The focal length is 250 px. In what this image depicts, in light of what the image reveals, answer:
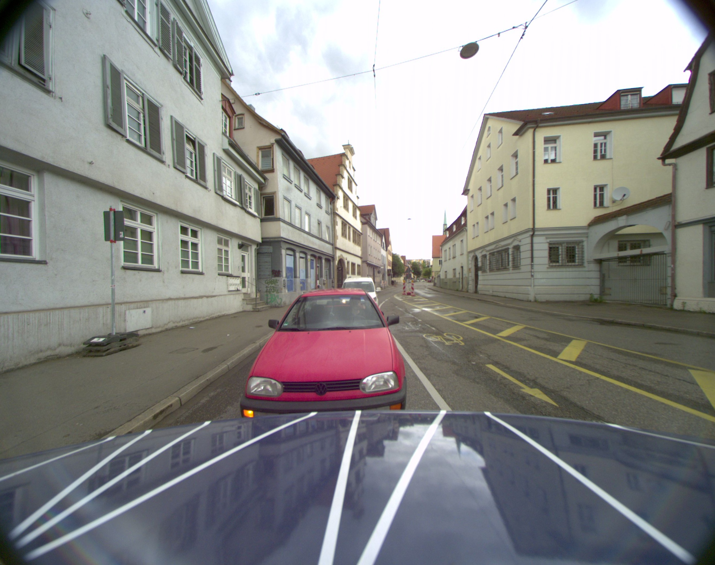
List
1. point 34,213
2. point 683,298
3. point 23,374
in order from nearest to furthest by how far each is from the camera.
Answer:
point 23,374
point 34,213
point 683,298

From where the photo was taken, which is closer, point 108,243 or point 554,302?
point 108,243

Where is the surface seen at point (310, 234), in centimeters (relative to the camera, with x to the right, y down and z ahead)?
(-358, -378, 1864)

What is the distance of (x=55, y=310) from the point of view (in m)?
4.77

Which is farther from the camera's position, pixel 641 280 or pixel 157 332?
pixel 641 280

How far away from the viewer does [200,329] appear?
27.3 feet

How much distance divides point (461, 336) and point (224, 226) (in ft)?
32.0

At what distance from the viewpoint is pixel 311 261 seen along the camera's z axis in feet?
70.0

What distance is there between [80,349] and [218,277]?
206 inches

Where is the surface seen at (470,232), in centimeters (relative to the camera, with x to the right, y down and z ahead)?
(1174, -550, 2646)

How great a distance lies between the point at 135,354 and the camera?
220 inches

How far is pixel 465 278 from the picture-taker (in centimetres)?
2868

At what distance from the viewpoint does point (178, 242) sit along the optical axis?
8.18 m

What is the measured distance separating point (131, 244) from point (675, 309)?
64.3 feet

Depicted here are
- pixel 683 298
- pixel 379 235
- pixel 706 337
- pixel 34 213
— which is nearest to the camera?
pixel 34 213

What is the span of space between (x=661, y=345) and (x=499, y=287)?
14214mm

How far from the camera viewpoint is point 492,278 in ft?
69.9

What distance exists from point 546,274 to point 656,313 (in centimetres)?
530

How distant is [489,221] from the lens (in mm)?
22195

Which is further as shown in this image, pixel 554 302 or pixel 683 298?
pixel 554 302

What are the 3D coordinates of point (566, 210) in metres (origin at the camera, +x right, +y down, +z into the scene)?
(12.47, -4.48, 15.10)

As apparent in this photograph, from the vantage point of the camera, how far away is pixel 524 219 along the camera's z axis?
16.1 meters

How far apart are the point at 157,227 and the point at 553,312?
16319 mm
